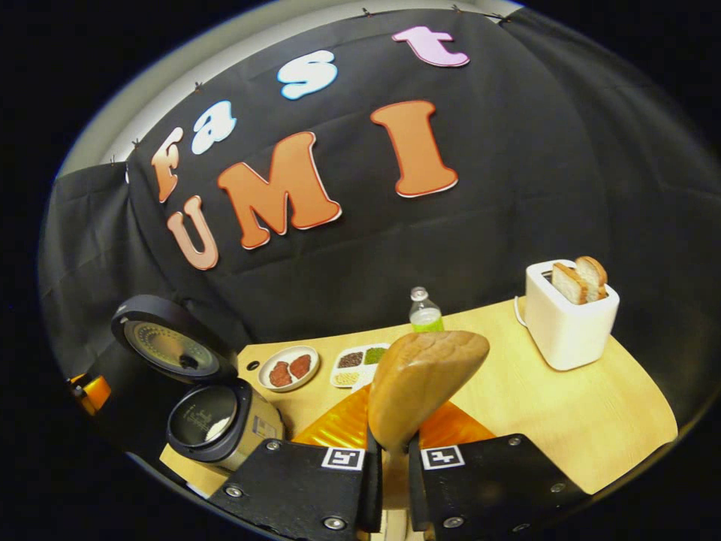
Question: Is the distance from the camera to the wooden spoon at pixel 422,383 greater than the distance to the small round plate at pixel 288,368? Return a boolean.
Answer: false

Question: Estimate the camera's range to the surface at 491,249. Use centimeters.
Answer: About 57.6 centimeters.

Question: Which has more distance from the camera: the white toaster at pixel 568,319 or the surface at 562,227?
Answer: The surface at 562,227 is further.

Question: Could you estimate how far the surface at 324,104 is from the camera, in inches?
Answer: I'd say 20.2 inches.

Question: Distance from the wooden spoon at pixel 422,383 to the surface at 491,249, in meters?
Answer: Around 0.617 meters, point to point.

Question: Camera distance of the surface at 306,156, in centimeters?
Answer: 57.7 centimeters from the camera.

